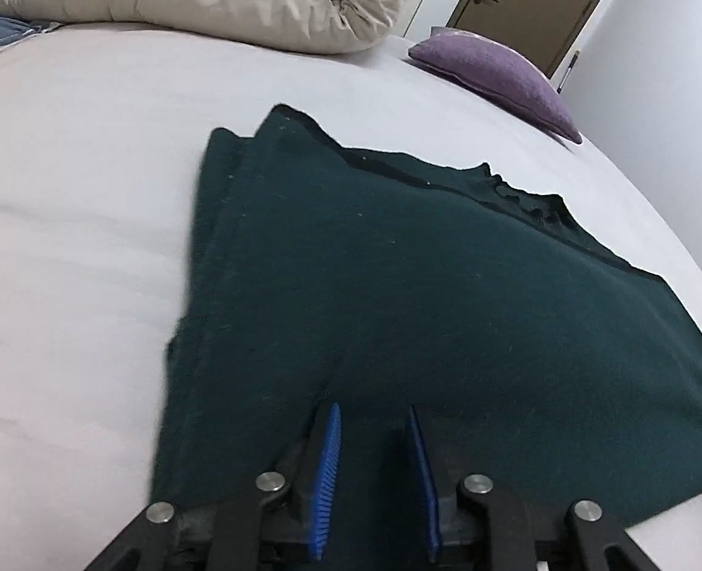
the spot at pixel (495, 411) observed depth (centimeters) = 13.3
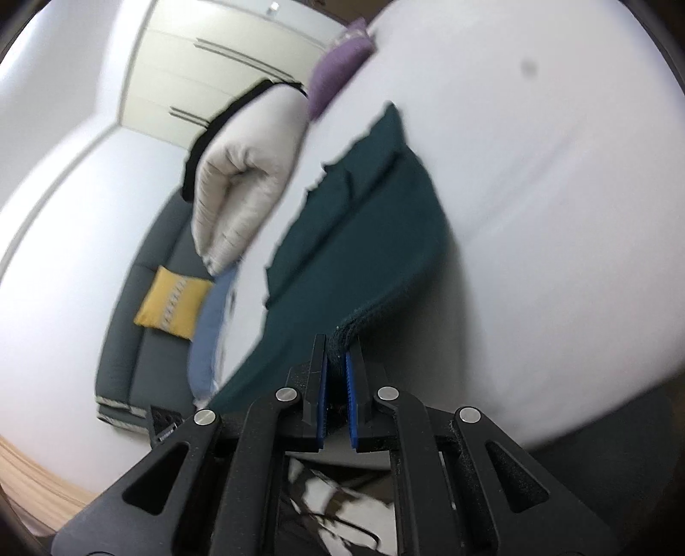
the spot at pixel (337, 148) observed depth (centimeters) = 61.2
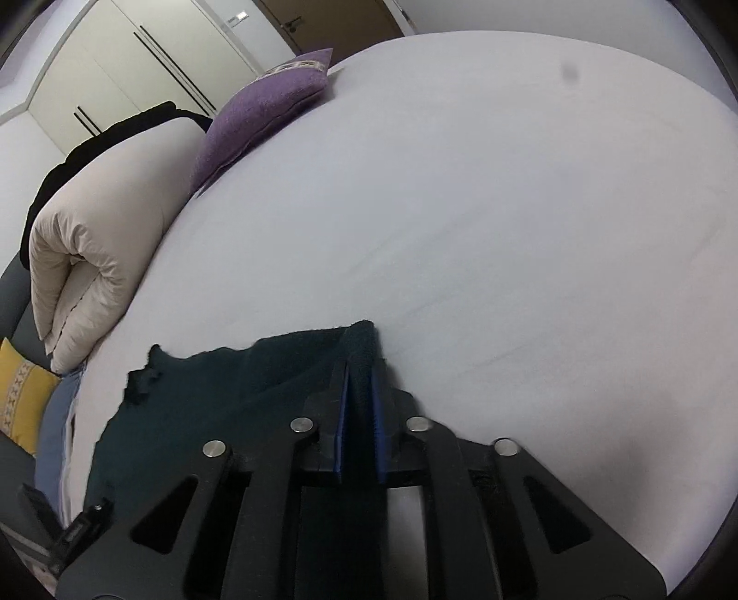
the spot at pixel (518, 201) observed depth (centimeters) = 12.8
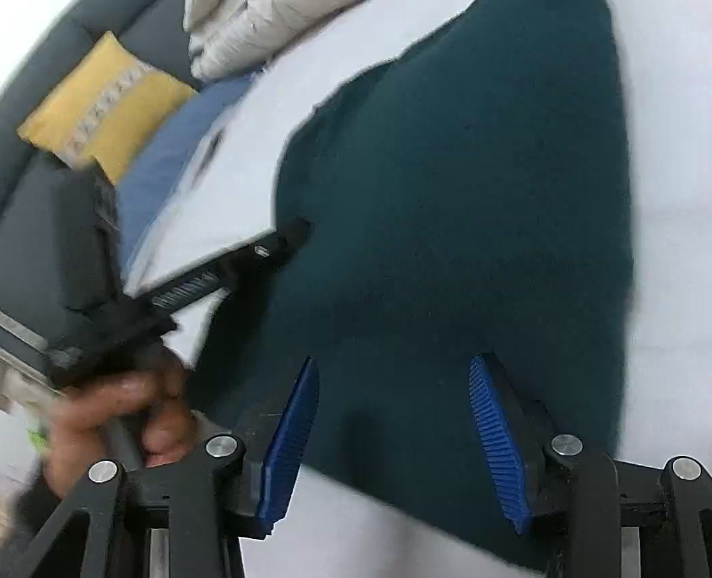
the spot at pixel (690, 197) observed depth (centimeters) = 9.8
